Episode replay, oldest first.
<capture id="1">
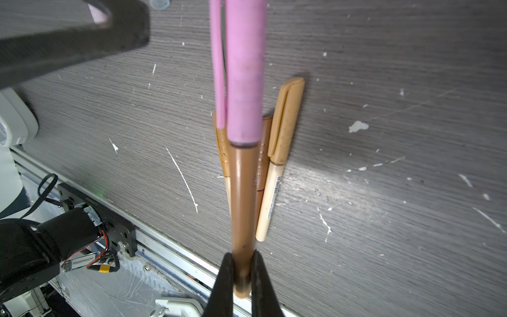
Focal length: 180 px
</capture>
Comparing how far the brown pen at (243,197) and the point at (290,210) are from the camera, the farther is the point at (290,210).
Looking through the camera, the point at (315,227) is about 15.5 cm away.
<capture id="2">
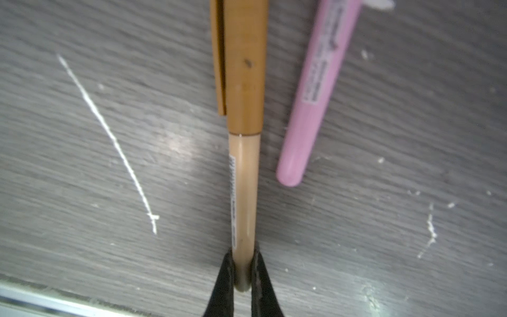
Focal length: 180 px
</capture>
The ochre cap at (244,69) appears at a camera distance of 5.4 cm.
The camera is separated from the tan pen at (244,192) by 6.9 cm.
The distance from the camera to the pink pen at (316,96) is 5.7 cm.
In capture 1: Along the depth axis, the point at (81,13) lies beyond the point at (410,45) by 9.4 cm.
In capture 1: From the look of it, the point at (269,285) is 6.9 cm from the camera.
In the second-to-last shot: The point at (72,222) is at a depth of 27.7 cm.
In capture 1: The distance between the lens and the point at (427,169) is 11.1 cm.
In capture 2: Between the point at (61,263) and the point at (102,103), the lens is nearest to the point at (102,103).
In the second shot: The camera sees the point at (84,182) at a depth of 8.2 cm.
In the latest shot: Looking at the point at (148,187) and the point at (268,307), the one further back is the point at (148,187).
